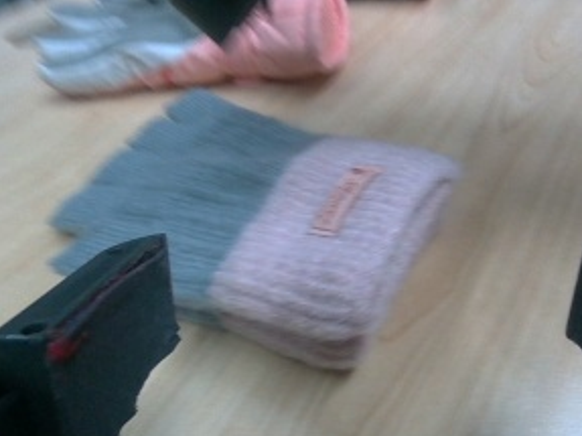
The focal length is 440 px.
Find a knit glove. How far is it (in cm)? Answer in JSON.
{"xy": [122, 45], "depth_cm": 25.9}
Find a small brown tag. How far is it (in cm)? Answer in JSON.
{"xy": [329, 220], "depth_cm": 14.5}
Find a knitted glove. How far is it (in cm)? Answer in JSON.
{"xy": [293, 211], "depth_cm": 15.0}
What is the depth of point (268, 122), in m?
0.22
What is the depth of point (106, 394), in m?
0.07
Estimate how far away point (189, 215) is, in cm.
18.1
